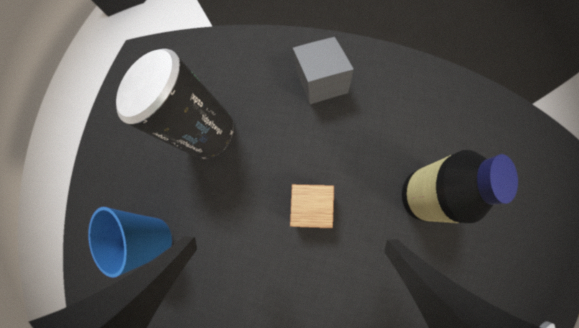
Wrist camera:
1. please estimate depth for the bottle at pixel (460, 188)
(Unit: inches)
4.4
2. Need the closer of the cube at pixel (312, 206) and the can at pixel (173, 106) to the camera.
can
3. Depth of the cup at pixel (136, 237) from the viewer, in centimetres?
16.1
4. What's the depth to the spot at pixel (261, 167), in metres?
0.231
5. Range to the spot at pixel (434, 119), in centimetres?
21.7
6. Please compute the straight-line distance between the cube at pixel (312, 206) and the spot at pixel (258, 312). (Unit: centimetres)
13.8
